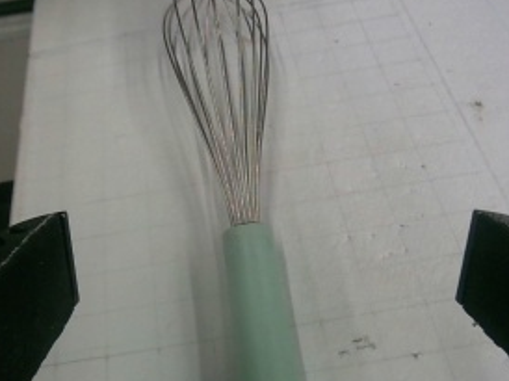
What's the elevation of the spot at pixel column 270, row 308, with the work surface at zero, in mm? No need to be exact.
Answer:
20
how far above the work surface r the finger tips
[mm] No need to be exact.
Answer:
80
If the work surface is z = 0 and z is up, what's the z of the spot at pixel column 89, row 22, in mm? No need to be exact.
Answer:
0
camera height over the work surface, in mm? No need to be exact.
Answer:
184
